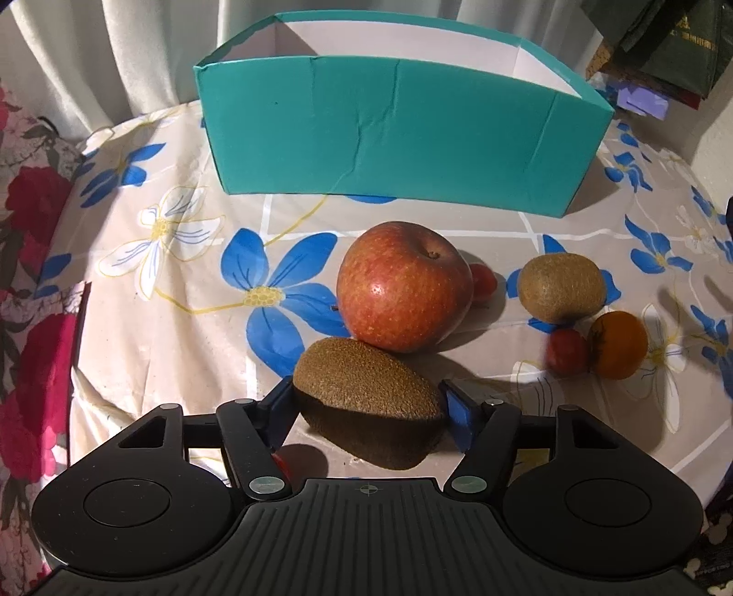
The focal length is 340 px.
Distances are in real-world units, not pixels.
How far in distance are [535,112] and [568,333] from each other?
0.140m

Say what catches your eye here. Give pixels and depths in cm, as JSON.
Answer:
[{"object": "small red tomato", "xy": [484, 282], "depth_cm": 19.0}, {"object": "round kiwi", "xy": [561, 287], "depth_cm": 17.4}, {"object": "long brown kiwi", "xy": [367, 392], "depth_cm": 12.1}, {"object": "floral tablecloth", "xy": [174, 294], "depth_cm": 19.2}, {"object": "teal box", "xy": [399, 151], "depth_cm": 21.3}, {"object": "red apple", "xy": [403, 287], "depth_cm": 14.0}]

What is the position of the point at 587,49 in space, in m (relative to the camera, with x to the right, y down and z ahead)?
(0.451, -0.516, 0.442)

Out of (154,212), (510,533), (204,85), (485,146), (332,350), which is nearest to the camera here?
(510,533)

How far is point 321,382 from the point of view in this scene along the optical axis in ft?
0.414

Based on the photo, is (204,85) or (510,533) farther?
(204,85)

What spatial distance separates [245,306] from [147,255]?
95mm

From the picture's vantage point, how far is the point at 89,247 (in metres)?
0.214

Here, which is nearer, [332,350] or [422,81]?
[332,350]

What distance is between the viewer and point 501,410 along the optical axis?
0.091 meters

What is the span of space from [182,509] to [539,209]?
0.290 meters

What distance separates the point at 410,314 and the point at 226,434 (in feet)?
0.289

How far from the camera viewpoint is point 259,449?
0.074 metres

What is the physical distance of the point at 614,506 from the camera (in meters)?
0.045

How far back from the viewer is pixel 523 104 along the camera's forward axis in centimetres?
17.3

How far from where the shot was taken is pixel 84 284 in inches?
7.58

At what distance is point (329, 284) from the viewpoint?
0.204 meters

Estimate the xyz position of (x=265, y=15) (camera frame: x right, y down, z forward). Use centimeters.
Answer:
(-12.2, -34.7, 29.4)
